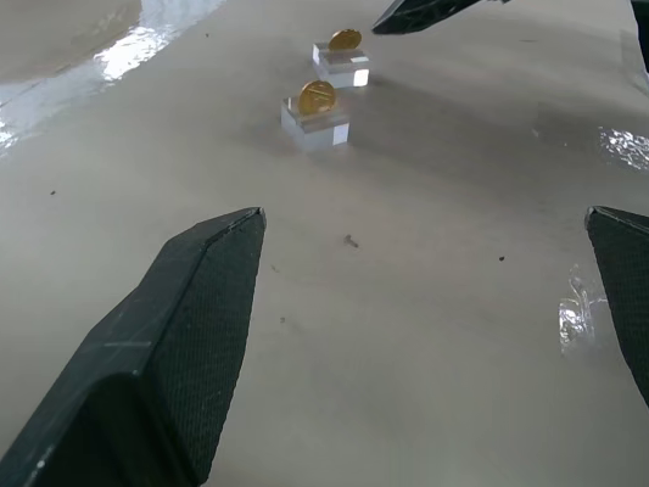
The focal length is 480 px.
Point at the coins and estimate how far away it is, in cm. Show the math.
Position in the image: (318, 94)
Edge pixels: (298, 98), (335, 98)
Size in the image = 335 - 298 = 37 px
Physical size ≈ 2.0 cm
Distance = focal length × physical size / size in the image = 480 × 2.0 / 37 = 25.9 cm
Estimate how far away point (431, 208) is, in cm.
24.6
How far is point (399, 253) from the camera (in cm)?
22.2
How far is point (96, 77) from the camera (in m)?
0.286
